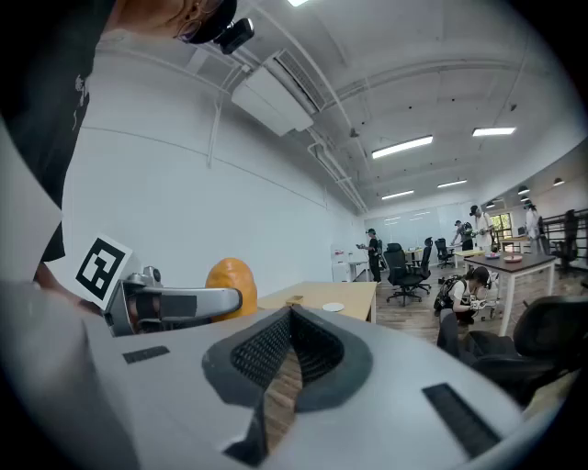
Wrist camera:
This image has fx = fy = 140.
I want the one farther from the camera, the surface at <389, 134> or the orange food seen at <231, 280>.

That's the surface at <389, 134>.

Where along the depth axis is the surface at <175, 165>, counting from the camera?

0.79m, roughly.

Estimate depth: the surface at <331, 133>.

It's 2.46m away.

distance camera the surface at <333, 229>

Close to 3.10m.

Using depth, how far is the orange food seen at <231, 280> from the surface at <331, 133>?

About 3.30m, straight-line.

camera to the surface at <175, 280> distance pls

0.74m.

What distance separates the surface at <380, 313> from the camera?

Approximately 1.84m.

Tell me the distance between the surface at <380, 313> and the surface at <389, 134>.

Somewhere around 3.66m.

